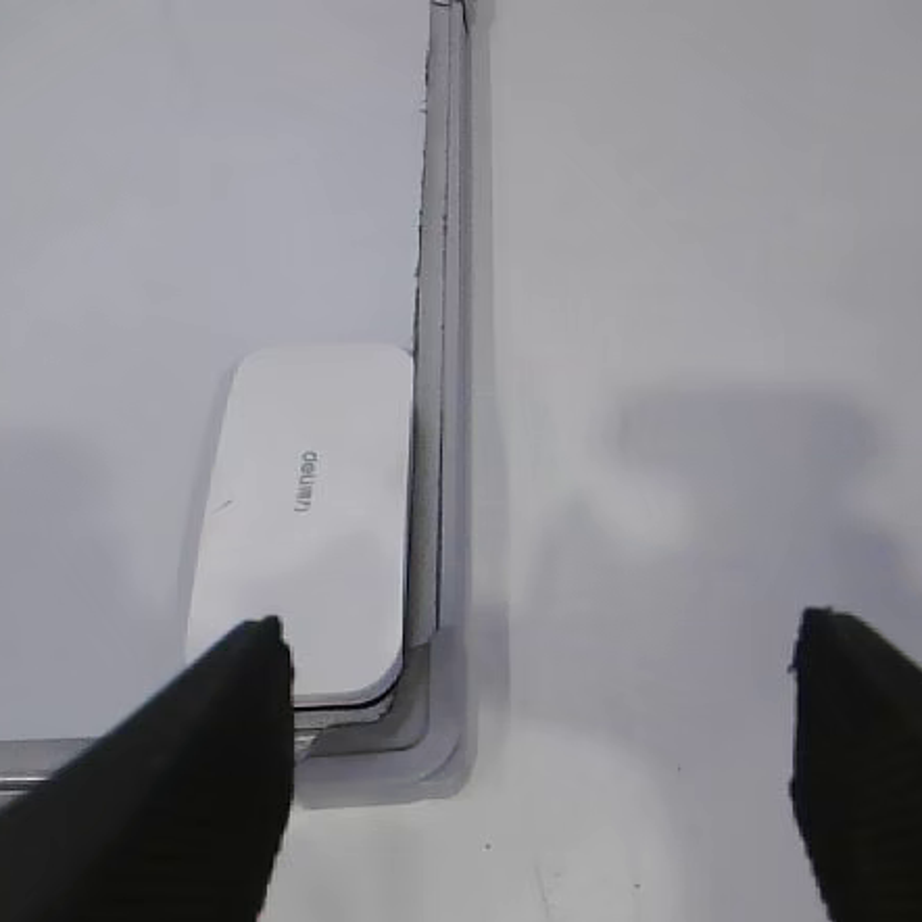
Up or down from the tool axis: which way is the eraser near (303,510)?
down

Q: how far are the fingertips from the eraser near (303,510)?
20.4 centimeters

